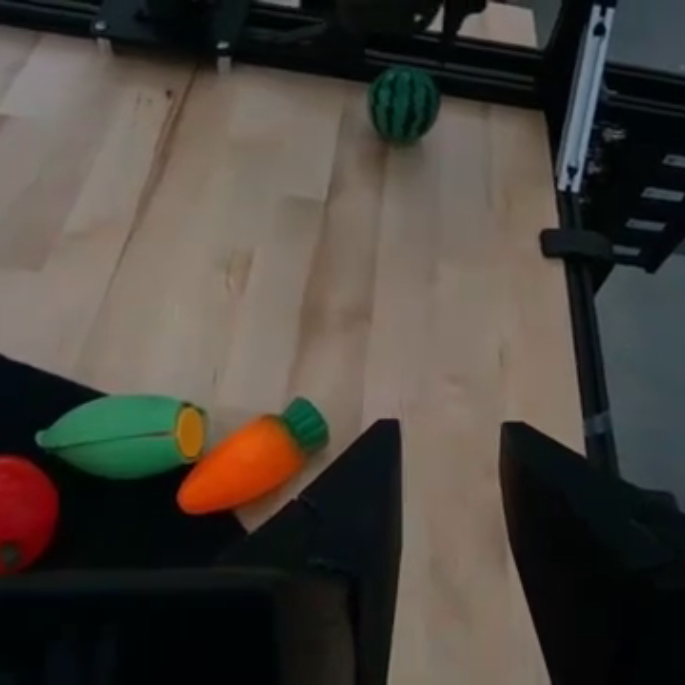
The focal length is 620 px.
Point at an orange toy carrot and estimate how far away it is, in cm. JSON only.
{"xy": [255, 457], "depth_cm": 34.2}
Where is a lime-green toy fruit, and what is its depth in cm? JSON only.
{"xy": [130, 436], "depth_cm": 32.2}
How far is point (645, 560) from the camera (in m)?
0.061
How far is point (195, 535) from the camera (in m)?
0.340
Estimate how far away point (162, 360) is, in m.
0.403
